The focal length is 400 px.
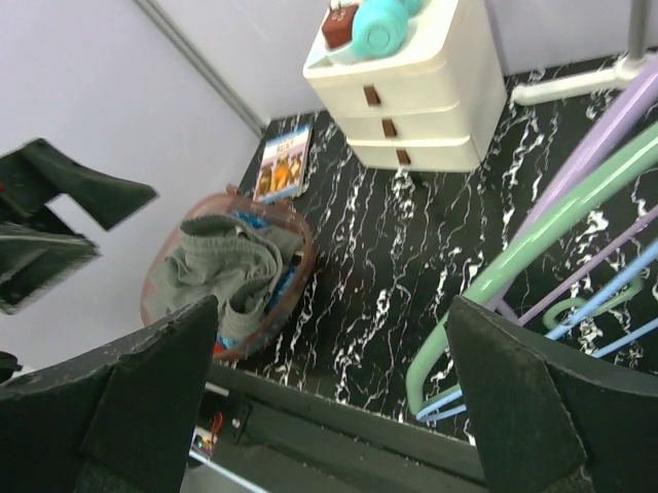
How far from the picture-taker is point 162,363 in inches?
4.04

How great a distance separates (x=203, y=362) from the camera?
0.437 feet

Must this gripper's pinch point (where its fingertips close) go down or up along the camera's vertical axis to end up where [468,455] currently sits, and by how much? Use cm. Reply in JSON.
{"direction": "down", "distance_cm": 25.1}

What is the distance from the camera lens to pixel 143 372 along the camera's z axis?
9.3cm

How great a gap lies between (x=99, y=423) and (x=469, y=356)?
3.91 inches

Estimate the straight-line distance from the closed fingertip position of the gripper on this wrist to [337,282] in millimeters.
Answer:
628

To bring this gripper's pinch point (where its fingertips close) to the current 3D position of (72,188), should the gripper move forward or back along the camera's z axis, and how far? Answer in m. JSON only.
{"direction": "forward", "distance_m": 0.191}

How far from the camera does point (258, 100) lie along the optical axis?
114.0 cm

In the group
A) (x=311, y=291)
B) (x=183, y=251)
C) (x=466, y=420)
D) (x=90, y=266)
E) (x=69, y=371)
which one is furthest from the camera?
(x=90, y=266)

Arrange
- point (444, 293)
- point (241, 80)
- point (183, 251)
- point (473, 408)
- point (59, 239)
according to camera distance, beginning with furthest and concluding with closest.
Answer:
point (241, 80) > point (183, 251) > point (444, 293) > point (59, 239) > point (473, 408)

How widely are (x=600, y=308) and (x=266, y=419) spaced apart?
54.8 centimetres

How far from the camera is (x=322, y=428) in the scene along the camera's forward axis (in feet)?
2.112

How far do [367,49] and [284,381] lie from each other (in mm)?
573

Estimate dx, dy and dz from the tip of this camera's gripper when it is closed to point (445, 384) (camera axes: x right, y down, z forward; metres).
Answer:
(0.165, 0.175, 0.433)

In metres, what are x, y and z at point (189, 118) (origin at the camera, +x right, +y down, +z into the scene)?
(-0.376, -0.347, 1.050)

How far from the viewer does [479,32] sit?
2.120ft

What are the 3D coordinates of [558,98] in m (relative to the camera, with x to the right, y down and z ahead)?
(0.411, -0.278, 0.725)

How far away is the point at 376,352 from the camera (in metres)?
0.663

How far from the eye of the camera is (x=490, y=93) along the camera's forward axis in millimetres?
722

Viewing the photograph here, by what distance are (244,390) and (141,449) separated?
0.718 m

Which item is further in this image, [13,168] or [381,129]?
[381,129]

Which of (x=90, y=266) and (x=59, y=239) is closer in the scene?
(x=59, y=239)

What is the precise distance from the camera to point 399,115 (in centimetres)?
69.7

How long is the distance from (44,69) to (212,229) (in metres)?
0.478

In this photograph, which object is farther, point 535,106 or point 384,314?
point 535,106

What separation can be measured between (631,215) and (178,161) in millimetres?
961

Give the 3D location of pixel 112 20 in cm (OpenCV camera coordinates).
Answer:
(-48.7, -51.0, 87.9)
